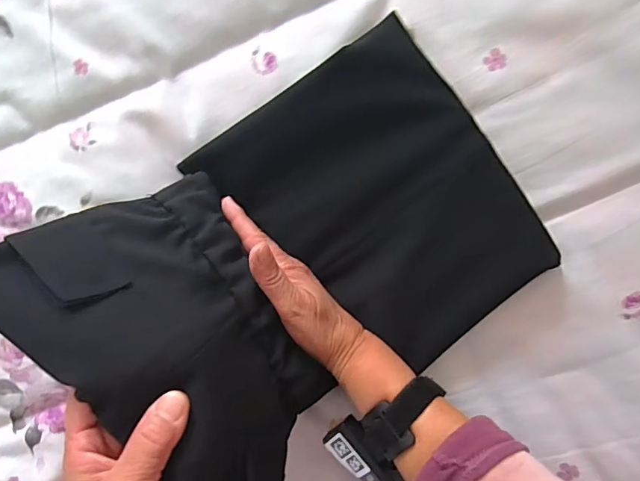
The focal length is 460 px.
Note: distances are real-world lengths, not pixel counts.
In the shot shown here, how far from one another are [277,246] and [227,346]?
4.33 inches

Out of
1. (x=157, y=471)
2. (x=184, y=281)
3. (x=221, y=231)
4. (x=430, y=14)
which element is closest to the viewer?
(x=157, y=471)

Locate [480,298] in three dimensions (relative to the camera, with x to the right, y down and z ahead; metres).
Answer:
(0.127, 0.049, 0.393)

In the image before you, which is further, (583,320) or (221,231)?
(583,320)

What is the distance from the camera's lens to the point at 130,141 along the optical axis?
1.303 feet

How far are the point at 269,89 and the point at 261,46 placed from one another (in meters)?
0.036

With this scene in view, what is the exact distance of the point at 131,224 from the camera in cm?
31.8

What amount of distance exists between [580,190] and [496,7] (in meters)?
0.162

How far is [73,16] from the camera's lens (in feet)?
1.278

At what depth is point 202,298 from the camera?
1.048 feet

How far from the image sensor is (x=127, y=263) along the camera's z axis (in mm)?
291

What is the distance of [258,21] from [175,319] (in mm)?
263

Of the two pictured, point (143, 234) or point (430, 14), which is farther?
point (430, 14)

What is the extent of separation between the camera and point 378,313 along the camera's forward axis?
0.387 m

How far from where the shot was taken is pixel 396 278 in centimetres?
38.9

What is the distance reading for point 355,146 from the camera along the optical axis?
38.5 centimetres

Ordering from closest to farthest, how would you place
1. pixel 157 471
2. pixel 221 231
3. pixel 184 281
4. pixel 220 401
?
pixel 157 471, pixel 220 401, pixel 184 281, pixel 221 231

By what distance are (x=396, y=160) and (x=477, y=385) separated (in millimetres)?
210

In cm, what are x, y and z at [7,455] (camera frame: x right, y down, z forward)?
(-31.1, 21.3, 40.4)

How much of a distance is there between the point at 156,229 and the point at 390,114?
20.0 centimetres

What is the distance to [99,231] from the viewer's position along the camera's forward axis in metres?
0.297

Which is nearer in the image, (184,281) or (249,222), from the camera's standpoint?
(184,281)

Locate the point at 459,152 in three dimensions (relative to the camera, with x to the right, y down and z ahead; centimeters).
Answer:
(10.5, -6.5, 39.0)
